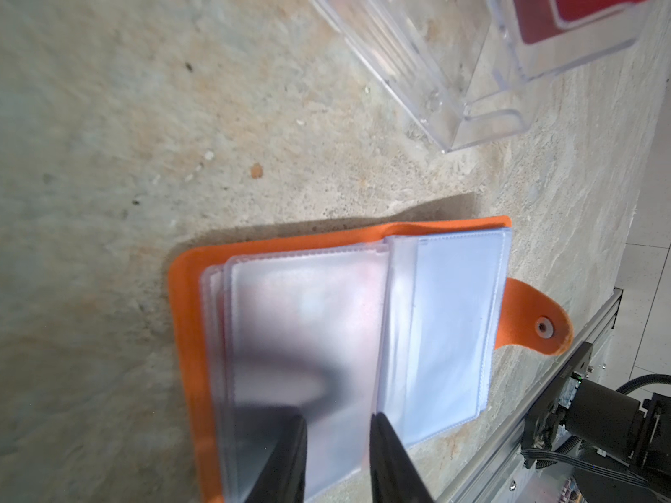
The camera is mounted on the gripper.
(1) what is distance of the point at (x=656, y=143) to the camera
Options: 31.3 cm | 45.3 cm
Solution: 45.3 cm
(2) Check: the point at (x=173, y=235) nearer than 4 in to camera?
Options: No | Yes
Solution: Yes
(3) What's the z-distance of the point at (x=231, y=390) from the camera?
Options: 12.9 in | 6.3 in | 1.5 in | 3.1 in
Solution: 3.1 in
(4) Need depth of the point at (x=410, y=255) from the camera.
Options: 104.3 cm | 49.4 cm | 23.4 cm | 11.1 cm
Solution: 11.1 cm
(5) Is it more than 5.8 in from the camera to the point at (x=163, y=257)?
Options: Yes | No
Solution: No
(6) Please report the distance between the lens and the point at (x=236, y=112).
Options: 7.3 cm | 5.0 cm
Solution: 7.3 cm
